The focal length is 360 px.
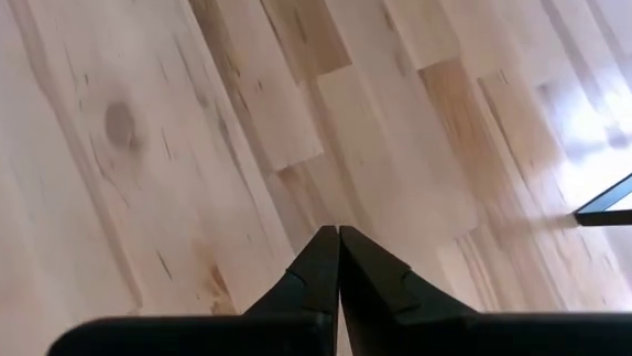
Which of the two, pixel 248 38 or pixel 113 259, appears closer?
pixel 113 259

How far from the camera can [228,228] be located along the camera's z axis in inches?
8.33

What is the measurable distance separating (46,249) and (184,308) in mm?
80

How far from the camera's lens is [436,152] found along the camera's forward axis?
251mm

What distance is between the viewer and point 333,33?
0.247 meters

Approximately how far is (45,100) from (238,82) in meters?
0.110

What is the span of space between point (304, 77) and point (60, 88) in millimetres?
146

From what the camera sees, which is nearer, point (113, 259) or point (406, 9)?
point (113, 259)

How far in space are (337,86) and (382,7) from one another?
0.073 m

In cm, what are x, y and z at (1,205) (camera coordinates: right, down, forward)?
(-16.9, 1.5, 18.6)

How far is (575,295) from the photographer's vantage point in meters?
0.259

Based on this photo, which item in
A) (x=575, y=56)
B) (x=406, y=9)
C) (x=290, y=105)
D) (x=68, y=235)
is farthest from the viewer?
(x=575, y=56)

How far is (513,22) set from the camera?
0.285 metres

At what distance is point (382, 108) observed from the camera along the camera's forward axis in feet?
0.810

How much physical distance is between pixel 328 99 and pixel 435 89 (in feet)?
0.266

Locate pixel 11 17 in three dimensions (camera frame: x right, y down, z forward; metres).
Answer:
(-0.177, -0.093, 0.202)

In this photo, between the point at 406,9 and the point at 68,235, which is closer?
the point at 68,235

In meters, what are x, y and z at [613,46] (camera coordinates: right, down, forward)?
(0.252, -0.111, 0.305)

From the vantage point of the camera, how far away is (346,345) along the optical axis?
0.712ft

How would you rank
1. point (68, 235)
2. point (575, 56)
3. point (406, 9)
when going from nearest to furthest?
point (68, 235) → point (406, 9) → point (575, 56)

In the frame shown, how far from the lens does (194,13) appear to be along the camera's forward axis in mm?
227

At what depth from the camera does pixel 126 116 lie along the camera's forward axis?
0.208 metres

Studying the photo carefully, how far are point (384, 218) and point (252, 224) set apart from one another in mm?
86
